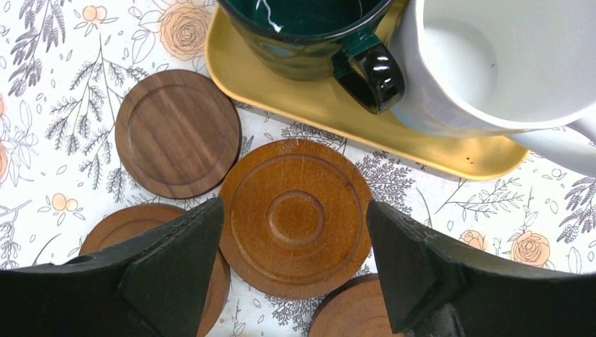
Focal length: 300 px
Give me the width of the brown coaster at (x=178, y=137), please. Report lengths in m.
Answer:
approximately 0.089 m
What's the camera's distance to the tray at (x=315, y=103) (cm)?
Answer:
approximately 20.6 cm
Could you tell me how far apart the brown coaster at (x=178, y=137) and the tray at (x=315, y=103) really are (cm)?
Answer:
approximately 9.8 cm
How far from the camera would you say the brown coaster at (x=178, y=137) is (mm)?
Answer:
approximately 209 mm
